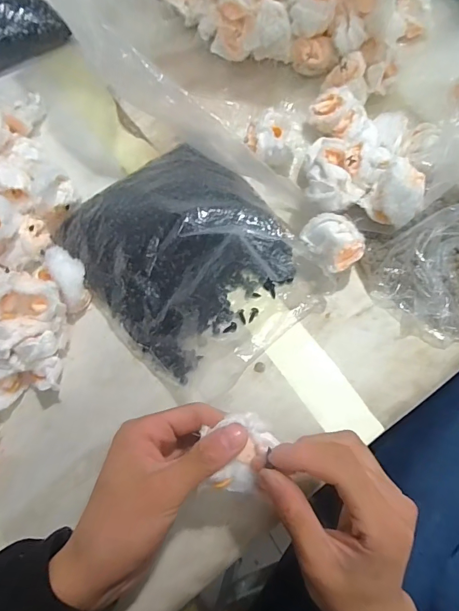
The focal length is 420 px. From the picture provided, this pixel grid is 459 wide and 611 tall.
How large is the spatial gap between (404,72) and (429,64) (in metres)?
0.030

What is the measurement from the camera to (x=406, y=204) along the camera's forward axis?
0.367m

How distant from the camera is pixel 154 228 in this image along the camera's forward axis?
39.3cm

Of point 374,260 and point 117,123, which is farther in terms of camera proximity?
point 117,123

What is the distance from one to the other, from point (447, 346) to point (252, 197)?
9.04 inches

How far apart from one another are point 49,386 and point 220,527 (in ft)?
0.612

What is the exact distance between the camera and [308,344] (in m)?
0.381

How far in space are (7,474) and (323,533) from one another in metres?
0.276

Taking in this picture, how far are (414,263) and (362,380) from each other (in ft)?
0.394

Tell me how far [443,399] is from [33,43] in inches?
25.14

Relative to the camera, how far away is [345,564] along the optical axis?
229 mm

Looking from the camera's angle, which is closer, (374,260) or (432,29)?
(374,260)

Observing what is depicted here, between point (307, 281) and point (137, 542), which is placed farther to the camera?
point (307, 281)

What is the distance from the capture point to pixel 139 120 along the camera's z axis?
0.512 meters

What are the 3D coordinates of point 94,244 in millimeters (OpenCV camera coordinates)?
(-129, -58, 409)

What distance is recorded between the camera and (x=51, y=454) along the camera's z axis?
1.204ft

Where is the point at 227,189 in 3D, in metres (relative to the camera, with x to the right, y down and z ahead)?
(0.000, -0.112, 0.411)

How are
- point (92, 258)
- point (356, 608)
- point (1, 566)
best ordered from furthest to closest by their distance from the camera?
1. point (92, 258)
2. point (1, 566)
3. point (356, 608)

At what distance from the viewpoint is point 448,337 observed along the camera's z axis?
0.366m

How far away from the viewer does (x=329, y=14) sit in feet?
1.495

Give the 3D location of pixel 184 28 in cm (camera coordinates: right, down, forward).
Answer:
(-5.5, -34.7, 54.2)

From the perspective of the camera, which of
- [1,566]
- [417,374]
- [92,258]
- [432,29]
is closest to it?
[1,566]

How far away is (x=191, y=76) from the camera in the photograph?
0.520m
